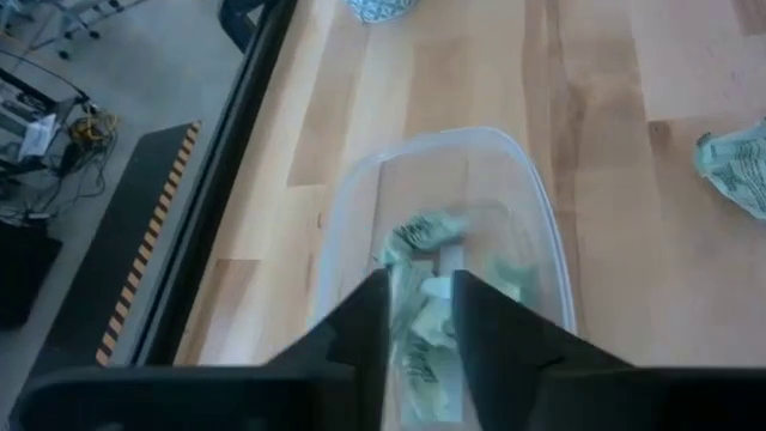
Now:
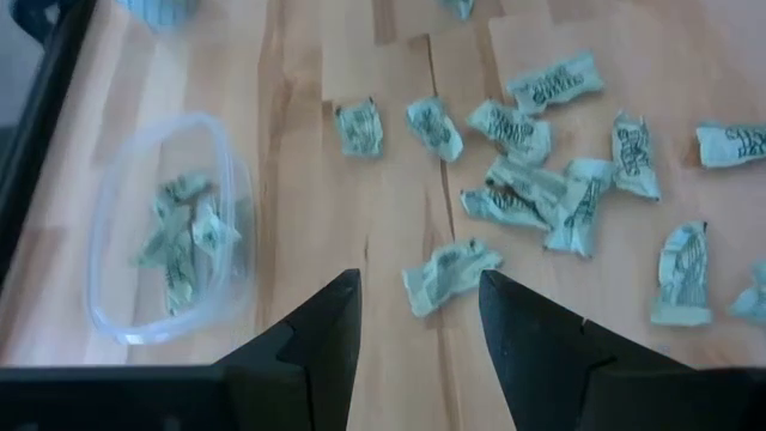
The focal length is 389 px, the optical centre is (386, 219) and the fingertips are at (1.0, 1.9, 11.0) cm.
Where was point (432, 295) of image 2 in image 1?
out of view
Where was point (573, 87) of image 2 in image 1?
out of view
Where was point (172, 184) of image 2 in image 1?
[410, 228]
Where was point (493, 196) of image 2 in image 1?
out of view
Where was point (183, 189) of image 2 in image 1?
[427, 236]
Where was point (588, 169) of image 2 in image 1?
out of view
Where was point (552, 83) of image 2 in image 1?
out of view
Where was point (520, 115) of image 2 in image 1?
out of view
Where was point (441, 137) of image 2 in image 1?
out of view
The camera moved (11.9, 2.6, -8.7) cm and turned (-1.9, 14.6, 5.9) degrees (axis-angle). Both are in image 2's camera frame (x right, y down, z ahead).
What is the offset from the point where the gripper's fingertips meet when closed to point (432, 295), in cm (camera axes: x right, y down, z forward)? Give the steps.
Same point in image 1: out of view, so can't triangulate
Depth ≈ 21.9 cm
Right of the camera = (x - centre x) · depth / focal length = (432 - 386) · 21.9 / 389 = 2.6 cm
Down from the camera = (y - centre y) · depth / focal length = (295 - 219) · 21.9 / 389 = 4.3 cm
Offset = (right, down, depth) - fingertips = (2.6, 4.3, 21.9) - (1.0, 1.9, 11.0) = (1.6, 2.4, 10.9) cm
Would closing now pinch that exact spot? no
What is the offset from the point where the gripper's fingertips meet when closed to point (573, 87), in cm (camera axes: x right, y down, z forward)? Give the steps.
Same point in image 1: out of view, so can't triangulate
Depth ≈ 24.2 cm
Right of the camera ≈ 11.8 cm
Down from the camera ≈ -8.3 cm
Offset = (right, down, depth) - fingertips = (11.8, -8.3, 24.2) - (1.0, 1.9, 11.0) = (10.8, -10.2, 13.2) cm
Would closing now pinch that exact spot? no
